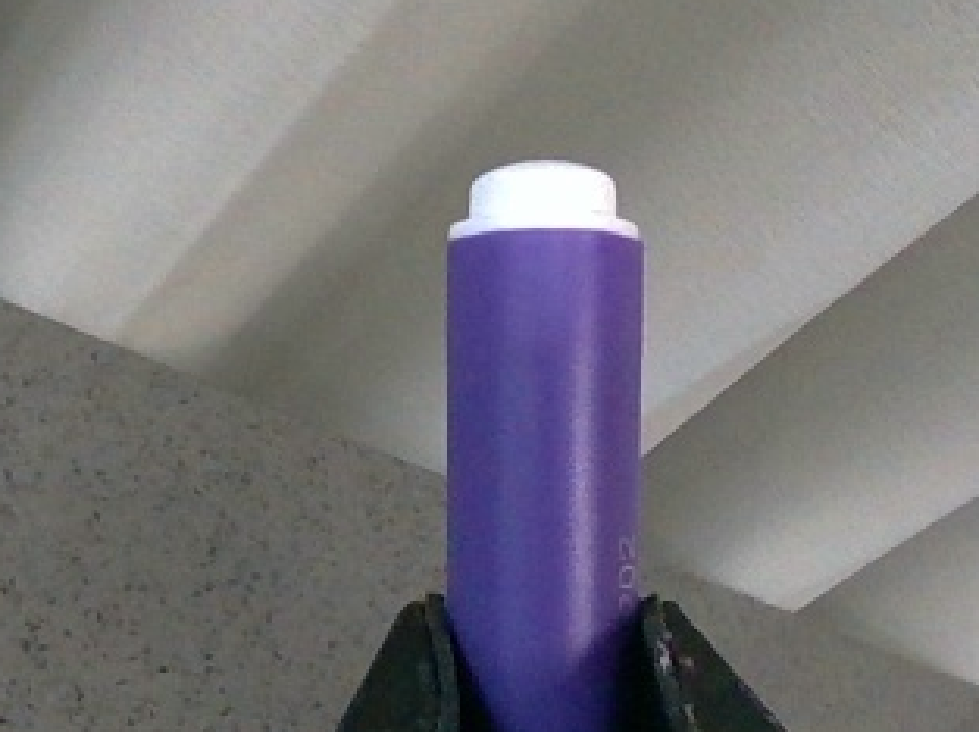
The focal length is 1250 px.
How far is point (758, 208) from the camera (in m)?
0.35
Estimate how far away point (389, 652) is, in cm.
9.0
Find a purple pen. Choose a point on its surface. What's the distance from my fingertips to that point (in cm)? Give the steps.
Where the fingertips would meet: at (523, 653), depth ≈ 10.2 cm
Purple pen: at (545, 254), depth ≈ 9.2 cm
Ahead = object depth - fingertip depth = 9.2 - 10.2 = -1.0 cm
Right of the fingertips ≈ 0.1 cm
Down from the fingertips ≈ -3.1 cm
Total distance = √(ahead² + right² + down²) = √((-1.0)² + 0.1² + (-3.1)²) = 3.3 cm
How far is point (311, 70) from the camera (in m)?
0.30
